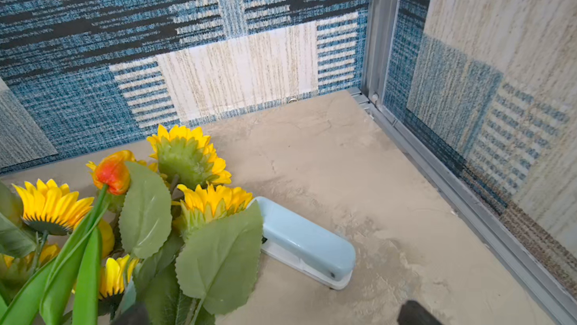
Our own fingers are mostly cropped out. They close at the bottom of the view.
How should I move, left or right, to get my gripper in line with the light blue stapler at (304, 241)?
Should be right.
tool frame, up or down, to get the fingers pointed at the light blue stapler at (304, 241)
Move the gripper down.
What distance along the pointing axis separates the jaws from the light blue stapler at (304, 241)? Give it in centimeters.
Estimated 11.8 cm.
